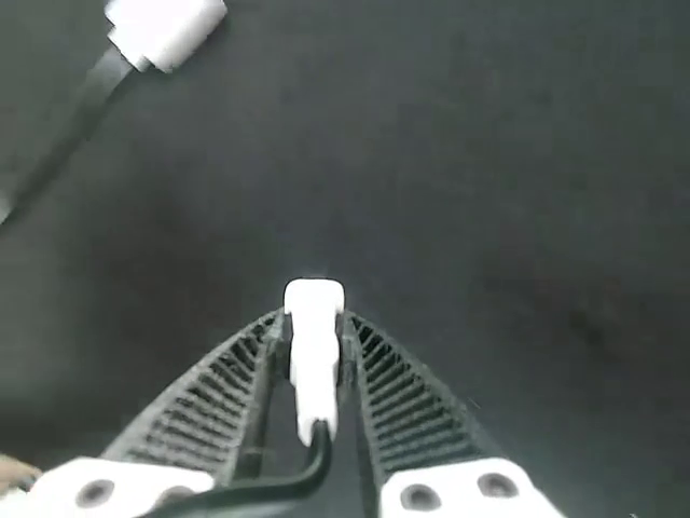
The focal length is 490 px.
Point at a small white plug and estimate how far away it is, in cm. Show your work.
Position in the image: (314, 357)
Endpoints: (290, 362), (339, 362)
Apparent size = 339 - 290 = 49 px
Physical size: about 1.2 cm
Distance from the camera = focal length * physical size / apparent size = 490 * 1.2 / 49 = 12.0 cm
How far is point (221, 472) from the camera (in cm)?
7.8
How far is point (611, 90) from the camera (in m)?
0.225
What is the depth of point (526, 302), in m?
0.223
